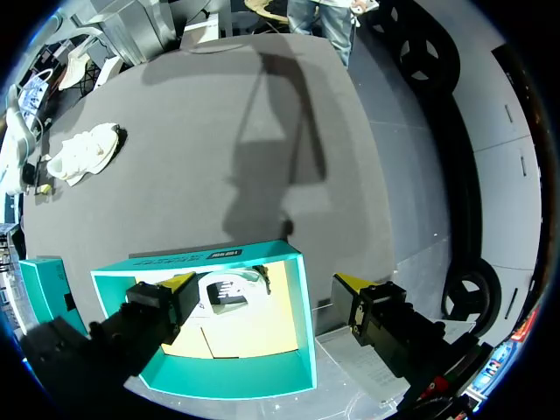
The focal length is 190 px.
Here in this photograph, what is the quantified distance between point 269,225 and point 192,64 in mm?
493

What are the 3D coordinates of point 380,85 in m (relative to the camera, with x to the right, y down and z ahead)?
(1.061, -1.239, 1.310)

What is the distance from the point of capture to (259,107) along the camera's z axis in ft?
1.244

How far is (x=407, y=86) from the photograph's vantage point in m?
1.361

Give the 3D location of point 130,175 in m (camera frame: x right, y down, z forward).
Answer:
(-0.342, -0.081, 0.341)

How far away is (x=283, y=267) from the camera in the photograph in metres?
0.364

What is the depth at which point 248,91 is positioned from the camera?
378 mm

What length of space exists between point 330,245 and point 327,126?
274 mm

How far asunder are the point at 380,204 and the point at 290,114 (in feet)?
1.000

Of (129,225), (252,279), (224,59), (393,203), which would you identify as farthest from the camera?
(393,203)

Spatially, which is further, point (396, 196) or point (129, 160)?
point (396, 196)

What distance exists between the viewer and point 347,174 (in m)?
0.395

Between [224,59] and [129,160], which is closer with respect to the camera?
[129,160]

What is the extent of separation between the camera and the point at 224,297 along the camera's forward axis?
1.002ft

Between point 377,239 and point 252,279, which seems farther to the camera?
point 377,239

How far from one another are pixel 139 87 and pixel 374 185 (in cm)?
70.8

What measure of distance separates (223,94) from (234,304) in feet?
1.496

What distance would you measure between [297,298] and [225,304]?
5.23 inches

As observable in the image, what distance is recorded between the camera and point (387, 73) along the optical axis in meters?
1.339

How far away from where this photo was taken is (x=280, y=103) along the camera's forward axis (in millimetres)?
385

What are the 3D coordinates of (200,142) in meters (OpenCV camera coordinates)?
(-0.159, -0.146, 0.363)

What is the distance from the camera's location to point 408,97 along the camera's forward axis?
134.7cm

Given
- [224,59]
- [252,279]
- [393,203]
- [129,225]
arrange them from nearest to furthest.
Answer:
[252,279] < [129,225] < [224,59] < [393,203]
